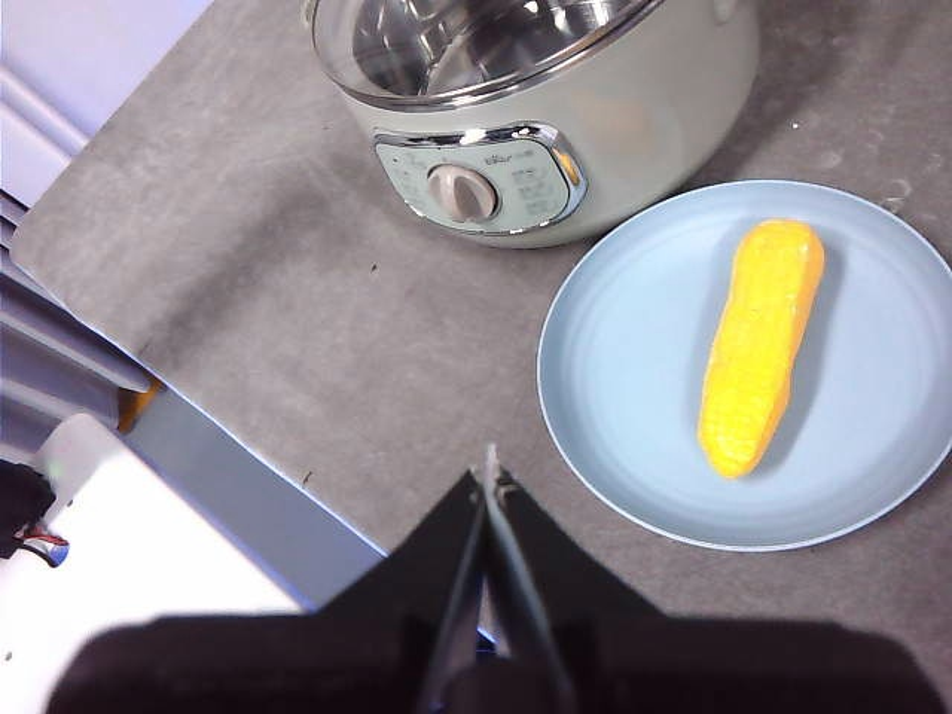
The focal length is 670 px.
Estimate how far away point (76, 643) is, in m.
0.44
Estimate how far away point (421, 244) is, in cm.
47.8
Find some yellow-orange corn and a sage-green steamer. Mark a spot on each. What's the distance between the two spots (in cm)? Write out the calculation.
Yellow-orange corn: at (762, 347), depth ≈ 30.8 cm
Sage-green steamer: at (655, 134), depth ≈ 34.9 cm
Difference in the image plane ≈ 11.7 cm
Depth difference = 34.9 − 30.8 = 4.1 cm
Distance = √(difference in the image plane² + depth difference²) = √(11.7² + 4.1²) = 12.4 cm
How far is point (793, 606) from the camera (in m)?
0.29
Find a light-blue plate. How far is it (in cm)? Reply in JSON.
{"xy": [625, 374], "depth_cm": 36.4}
